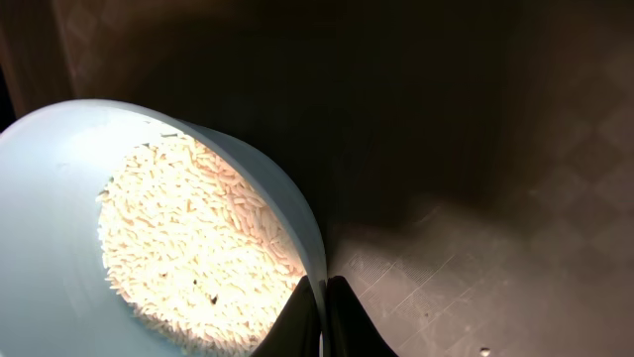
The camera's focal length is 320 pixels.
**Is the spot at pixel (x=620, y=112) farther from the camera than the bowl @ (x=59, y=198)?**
no

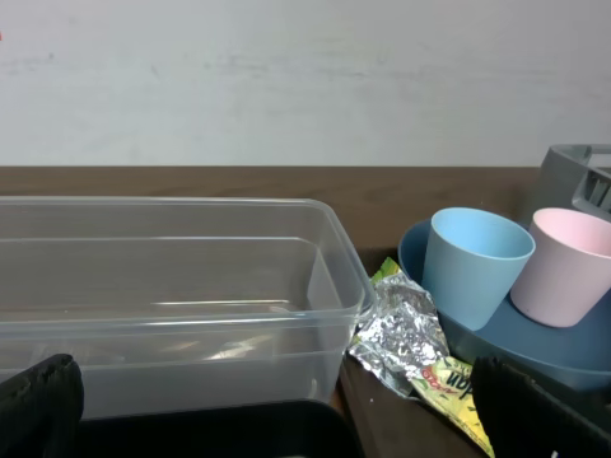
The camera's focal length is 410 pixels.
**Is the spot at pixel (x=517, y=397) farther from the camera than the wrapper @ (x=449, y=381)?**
no

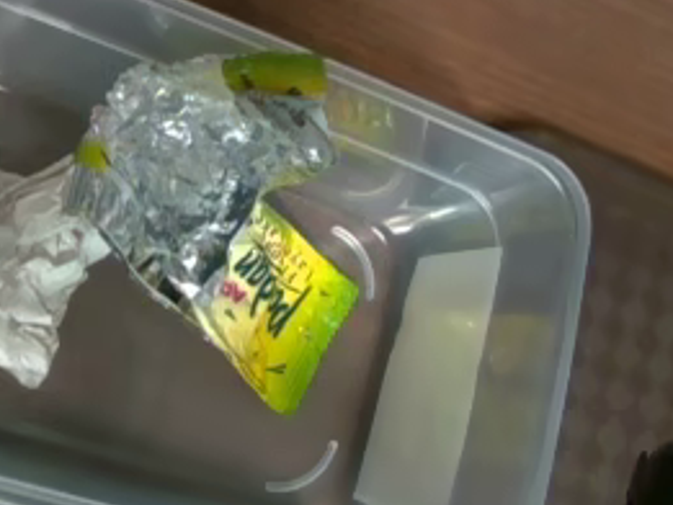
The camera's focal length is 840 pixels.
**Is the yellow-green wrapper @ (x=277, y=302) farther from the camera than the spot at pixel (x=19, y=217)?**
yes

